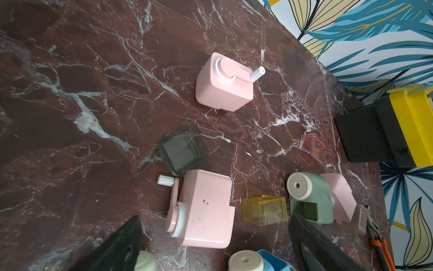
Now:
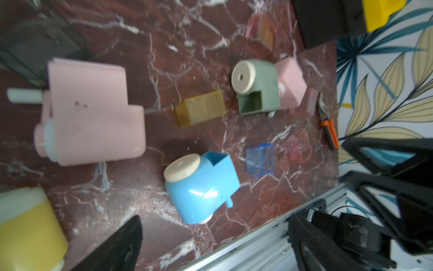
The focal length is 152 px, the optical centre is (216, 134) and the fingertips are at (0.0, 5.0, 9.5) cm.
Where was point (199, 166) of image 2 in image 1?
[264, 269]
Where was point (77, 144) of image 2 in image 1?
[196, 231]
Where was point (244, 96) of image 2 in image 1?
[297, 201]
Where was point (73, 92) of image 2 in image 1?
[204, 193]
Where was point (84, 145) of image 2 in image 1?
[199, 232]
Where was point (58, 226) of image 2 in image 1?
out of view
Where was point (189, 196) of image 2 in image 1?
out of view
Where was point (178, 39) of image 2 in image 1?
[253, 148]
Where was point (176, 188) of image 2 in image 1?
out of view
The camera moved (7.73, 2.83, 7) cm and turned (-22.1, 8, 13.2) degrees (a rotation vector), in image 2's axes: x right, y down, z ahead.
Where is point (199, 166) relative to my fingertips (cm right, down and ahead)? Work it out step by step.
In image 1: (264, 269)
Lens distortion: small
Corrected for the turn = (264, 269) rotated by (22.1, -8, -13.2) degrees = (251, 177)
Disparity in x = 251 - 199 = 52 px
Pixels from centre = 251 - 216 = 35 px
Depth = (focal length × move right - pixels from centre × move ahead) / disparity = (152 × 7.73 - 35 × 7) / 52 = (1174.96 - 245) / 52 = 929.96 / 52 = 17.9 cm
Right of the camera ≈ -1.9 cm
Down from the camera ≈ 3.5 cm
Offset = (right, down, depth) - fingertips = (-1.9, 3.5, 17.9) - (0.0, 5.0, 9.5) = (-1.9, -1.5, 8.4) cm
Between the fingers? no
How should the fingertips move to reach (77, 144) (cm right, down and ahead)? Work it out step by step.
In image 1: (196, 231)
Lens distortion: small
Corrected for the turn = (196, 231) rotated by (22.1, -8, -13.2) degrees = (192, 167)
Disparity in x = 192 - 77 = 115 px
Pixels from centre = 192 - 216 = -24 px
Depth = (focal length × move right - pixels from centre × move ahead) / disparity = (152 × 7.73 - (-24) × 7) / 115 = (1174.96 - (-168)) / 115 = 1342.96 / 115 = 11.7 cm
Right of the camera = (x - centre x) × depth / focal length = (77 - 216) × 11.7 / 152 = -10.7 cm
Down from the camera = (y - centre y) × depth / focal length = (144 - 134) × 11.7 / 152 = 0.8 cm
Offset = (right, down, depth) - fingertips = (-10.7, 0.8, 11.7) - (0.0, 5.0, 9.5) = (-10.7, -4.2, 2.2) cm
Between the fingers? no
